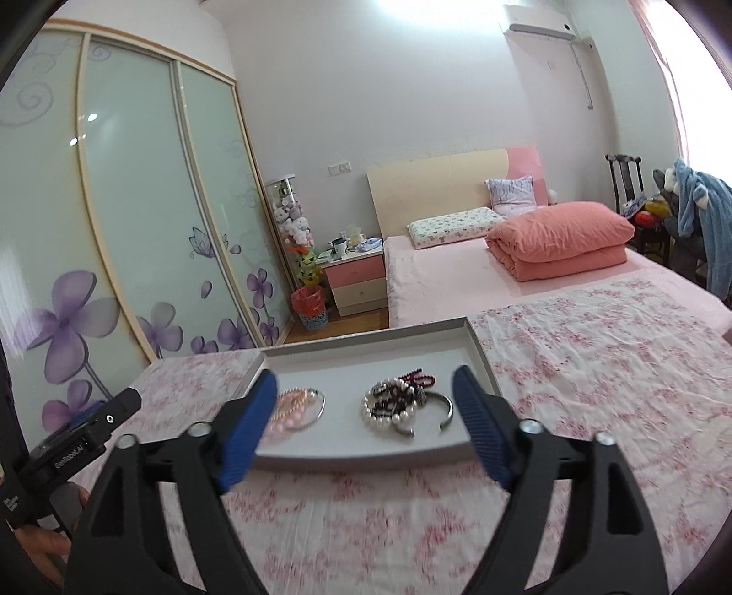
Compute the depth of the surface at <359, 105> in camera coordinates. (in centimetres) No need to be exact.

187 centimetres.

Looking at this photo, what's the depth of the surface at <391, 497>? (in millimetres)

202 millimetres.

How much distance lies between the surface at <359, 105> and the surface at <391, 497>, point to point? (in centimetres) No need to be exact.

238 centimetres.

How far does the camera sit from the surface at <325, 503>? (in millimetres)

207 millimetres.

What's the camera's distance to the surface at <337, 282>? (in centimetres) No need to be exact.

210 centimetres.

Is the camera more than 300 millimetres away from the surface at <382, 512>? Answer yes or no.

No.

